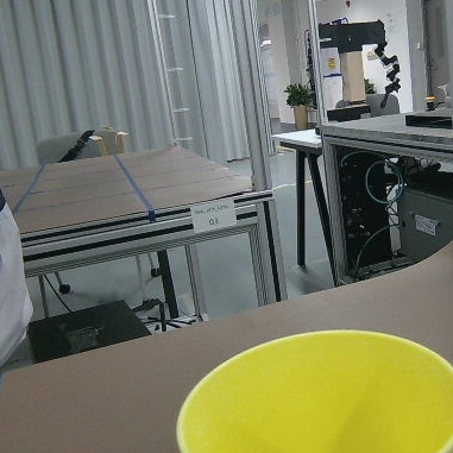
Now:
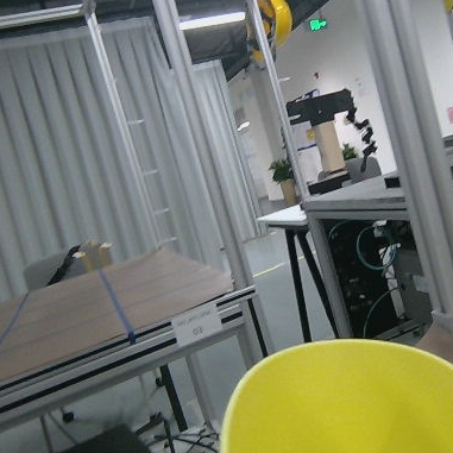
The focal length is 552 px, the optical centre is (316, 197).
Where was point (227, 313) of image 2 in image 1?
[243, 210]
